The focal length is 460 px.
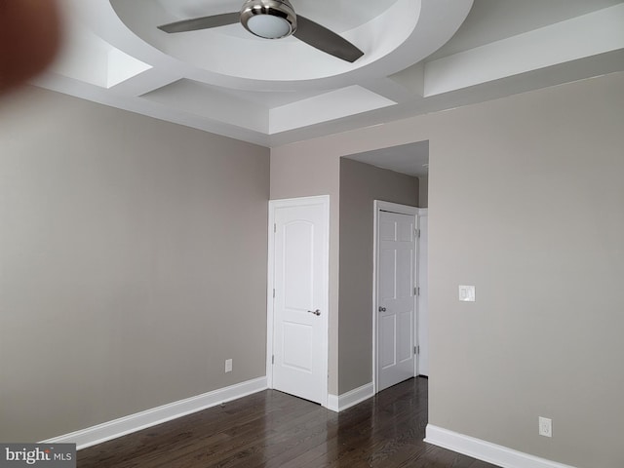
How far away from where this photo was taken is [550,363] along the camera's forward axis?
9.52 feet

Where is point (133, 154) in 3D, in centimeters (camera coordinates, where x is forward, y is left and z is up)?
(355, 139, 62)

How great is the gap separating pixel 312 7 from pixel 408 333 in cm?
357

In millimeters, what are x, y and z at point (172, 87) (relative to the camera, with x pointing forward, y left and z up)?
(3529, 1082, 1135)

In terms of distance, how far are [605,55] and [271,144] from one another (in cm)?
289

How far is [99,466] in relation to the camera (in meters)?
2.96

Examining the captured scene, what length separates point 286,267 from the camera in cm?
451

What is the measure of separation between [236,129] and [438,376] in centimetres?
264

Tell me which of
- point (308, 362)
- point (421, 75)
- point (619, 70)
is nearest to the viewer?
point (619, 70)

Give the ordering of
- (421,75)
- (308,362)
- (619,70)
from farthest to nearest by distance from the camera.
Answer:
(308,362) → (421,75) → (619,70)

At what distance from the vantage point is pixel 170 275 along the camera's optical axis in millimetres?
3770

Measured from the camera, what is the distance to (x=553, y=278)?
2.91 metres

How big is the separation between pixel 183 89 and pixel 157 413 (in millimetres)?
2595

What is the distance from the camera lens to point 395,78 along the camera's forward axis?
2949 mm

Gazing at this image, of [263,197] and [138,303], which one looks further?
[263,197]

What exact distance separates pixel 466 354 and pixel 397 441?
86cm

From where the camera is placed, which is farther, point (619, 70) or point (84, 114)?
point (84, 114)

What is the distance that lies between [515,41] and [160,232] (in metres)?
2.90

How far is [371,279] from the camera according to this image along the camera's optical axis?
4.45m

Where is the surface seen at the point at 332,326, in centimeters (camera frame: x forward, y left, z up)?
(409, -19, -83)

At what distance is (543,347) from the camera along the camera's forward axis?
9.61 ft

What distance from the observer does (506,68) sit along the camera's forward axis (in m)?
2.84

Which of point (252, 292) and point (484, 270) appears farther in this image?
point (252, 292)
